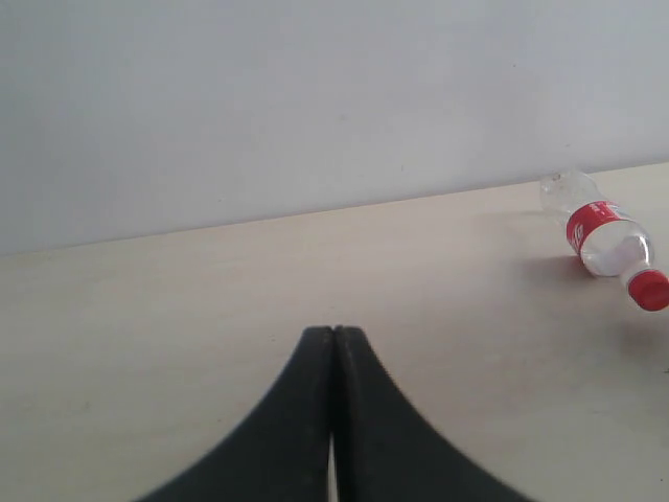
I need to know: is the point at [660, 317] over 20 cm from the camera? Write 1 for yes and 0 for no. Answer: 1
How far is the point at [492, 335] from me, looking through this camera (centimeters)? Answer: 44.5 cm.
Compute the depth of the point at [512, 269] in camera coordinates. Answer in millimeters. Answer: 537 mm.
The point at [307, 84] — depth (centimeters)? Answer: 63.2 cm.
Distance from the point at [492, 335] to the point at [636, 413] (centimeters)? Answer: 11.7 cm.
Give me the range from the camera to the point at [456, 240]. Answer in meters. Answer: 0.602 m.
